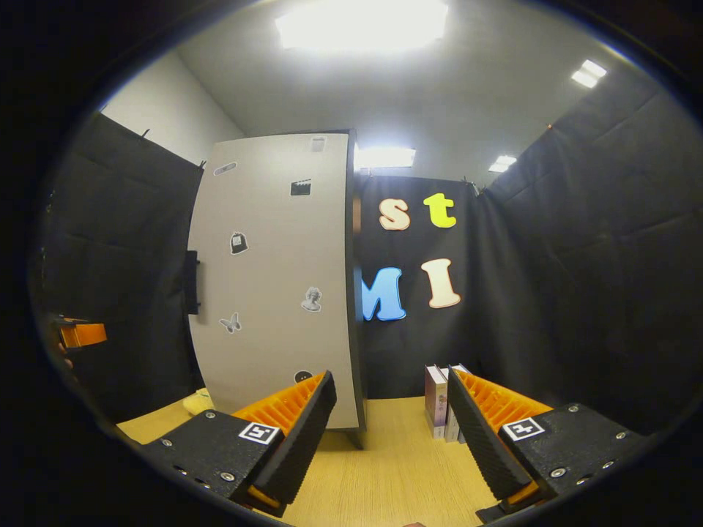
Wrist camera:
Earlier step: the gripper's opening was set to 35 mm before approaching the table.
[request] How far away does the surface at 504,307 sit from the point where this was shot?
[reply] 88 cm.
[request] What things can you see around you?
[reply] I can see a large pale panel with stickers, letters on a dark curtain, a couple of books, a wooden tabletop, ceiling lights and my gripper fingers.
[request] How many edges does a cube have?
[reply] Twelve edges
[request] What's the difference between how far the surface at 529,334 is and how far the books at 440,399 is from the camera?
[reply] 26 cm.
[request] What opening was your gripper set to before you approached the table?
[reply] It was set to 35 mm.
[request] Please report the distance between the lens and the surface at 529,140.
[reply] 177 cm.
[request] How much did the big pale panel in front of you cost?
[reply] Can't tell from the photo
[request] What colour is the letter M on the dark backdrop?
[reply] Blue
